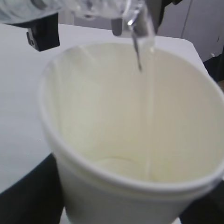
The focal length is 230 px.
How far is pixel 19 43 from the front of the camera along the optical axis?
0.470m

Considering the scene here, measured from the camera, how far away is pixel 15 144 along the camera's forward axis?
256 mm

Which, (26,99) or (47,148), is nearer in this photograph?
(47,148)

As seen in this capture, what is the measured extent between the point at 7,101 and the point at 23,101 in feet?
0.068

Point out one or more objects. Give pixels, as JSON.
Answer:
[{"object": "water", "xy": [146, 93]}]

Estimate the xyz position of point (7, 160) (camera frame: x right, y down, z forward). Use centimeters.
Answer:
(-10.6, 4.9, 23.9)

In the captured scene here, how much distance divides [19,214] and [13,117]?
0.250 meters

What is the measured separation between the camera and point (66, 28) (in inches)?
22.63

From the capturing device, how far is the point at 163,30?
159.2 cm

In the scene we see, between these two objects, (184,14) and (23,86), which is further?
(184,14)

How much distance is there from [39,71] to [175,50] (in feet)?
1.019

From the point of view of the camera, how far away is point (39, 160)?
242mm

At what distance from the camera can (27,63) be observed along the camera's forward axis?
406 mm

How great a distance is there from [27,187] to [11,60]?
0.387 m

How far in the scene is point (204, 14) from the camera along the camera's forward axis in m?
1.551

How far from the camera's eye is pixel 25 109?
1.001ft

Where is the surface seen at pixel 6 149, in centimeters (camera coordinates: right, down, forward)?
(-11.2, 4.0, 25.0)

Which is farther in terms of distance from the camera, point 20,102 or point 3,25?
point 3,25
